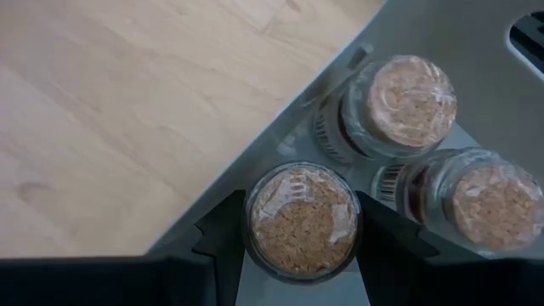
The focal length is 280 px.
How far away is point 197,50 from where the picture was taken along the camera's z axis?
5.91 inches

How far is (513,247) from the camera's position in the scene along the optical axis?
0.090 m

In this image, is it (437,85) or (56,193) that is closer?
(437,85)

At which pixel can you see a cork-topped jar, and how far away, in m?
(303, 218), 0.081 m

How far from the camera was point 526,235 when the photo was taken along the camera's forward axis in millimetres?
91

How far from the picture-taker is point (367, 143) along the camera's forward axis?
93 millimetres

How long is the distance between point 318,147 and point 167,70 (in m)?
0.090

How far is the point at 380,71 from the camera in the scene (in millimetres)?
90

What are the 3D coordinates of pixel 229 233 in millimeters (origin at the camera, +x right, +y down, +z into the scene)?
(-11, 20, 71)

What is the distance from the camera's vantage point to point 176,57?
0.488 ft

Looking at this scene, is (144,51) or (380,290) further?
(144,51)

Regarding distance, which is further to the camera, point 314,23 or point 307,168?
point 314,23

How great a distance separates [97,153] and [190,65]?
0.066 meters

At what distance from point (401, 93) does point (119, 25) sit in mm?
147

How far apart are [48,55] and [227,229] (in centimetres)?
14.8

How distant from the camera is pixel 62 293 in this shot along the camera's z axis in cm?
3.7

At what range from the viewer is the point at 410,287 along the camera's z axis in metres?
0.064

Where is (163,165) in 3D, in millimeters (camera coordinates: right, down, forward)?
(-57, 5, 142)
